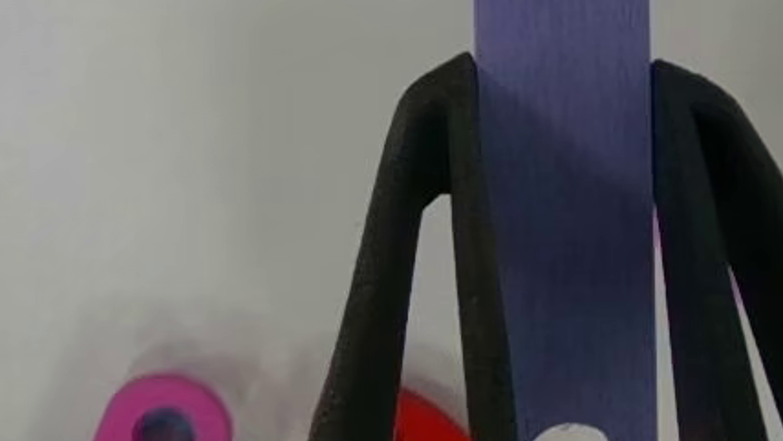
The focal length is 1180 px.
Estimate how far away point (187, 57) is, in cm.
18.7
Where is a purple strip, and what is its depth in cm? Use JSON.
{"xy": [562, 105], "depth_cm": 12.1}
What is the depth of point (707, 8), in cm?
19.5
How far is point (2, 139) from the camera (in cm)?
18.5
